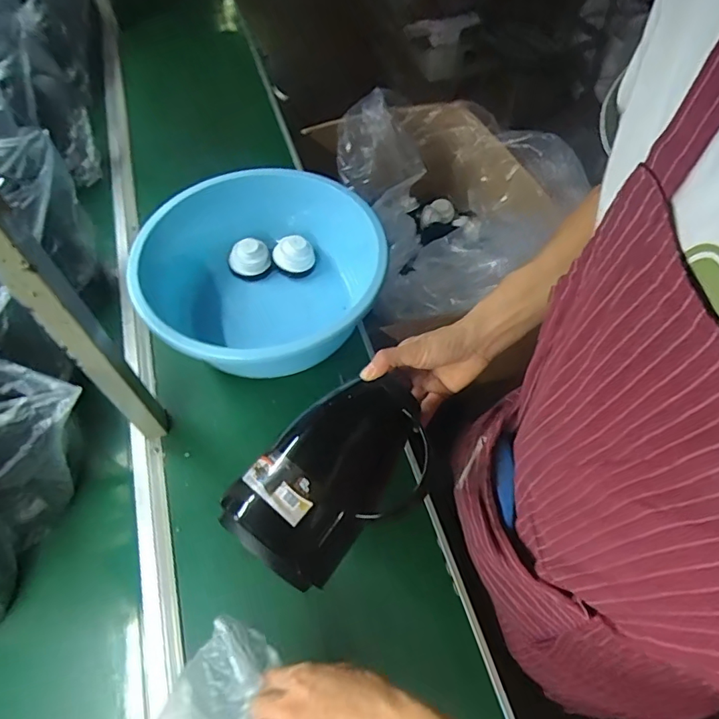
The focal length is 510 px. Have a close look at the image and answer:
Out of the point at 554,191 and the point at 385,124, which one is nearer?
the point at 554,191

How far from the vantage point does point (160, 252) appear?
29.19 inches

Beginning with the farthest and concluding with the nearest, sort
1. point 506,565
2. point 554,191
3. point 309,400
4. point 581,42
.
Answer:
point 581,42
point 554,191
point 309,400
point 506,565

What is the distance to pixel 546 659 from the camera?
493 millimetres

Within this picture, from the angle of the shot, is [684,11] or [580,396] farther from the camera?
[580,396]

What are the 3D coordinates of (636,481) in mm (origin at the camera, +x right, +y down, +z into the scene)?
(150, 66, 274)

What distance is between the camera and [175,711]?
45.6 centimetres

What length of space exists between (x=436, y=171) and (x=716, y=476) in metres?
1.124

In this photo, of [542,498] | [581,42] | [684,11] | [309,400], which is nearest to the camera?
[684,11]

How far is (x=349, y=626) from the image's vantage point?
1.988 ft

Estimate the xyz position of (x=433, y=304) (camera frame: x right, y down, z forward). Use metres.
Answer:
(0.125, -0.092, 0.856)

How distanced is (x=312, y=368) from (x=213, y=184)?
33.0 centimetres

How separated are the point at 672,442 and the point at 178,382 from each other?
66.9 cm

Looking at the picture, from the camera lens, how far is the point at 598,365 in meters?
0.298

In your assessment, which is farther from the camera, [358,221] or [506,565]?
[358,221]

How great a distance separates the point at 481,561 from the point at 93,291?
0.720 meters

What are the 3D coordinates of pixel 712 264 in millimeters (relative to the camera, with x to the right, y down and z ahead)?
(151, -41, 217)

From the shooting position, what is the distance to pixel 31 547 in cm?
62.9

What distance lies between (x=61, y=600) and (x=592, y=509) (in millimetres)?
689

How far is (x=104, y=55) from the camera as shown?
1114 mm

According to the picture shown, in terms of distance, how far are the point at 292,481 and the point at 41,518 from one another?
15.40 inches

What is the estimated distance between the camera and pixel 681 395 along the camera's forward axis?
24.0cm

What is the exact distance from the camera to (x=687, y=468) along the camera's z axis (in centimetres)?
23.4
